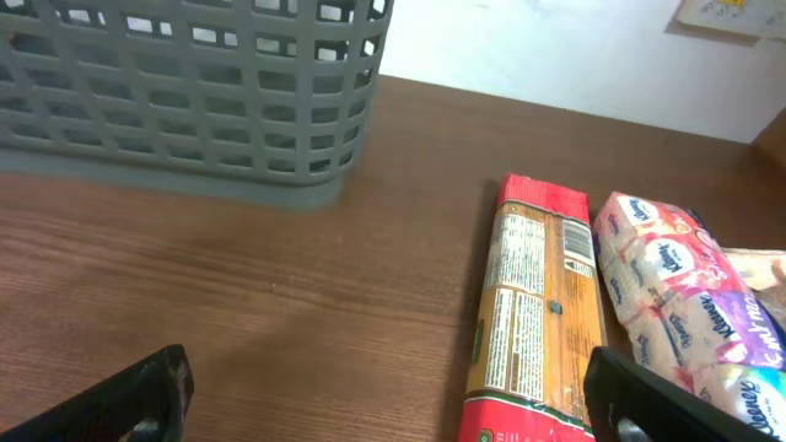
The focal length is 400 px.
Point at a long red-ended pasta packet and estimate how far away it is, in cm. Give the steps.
Pixel: (538, 332)
Edges: (480, 307), (602, 325)
Apparent size = √((602 − 480)² + (325 − 307)²) = 123 px
True size ≈ 8.4 cm
Distance from the camera = focal length × true size ÷ apparent size = 400 × 8.4 ÷ 123 = 27.3 cm
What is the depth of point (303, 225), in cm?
33.0
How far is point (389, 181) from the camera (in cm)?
39.4
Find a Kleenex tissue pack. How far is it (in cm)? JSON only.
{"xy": [692, 314], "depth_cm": 24.8}
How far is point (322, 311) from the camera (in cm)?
27.2
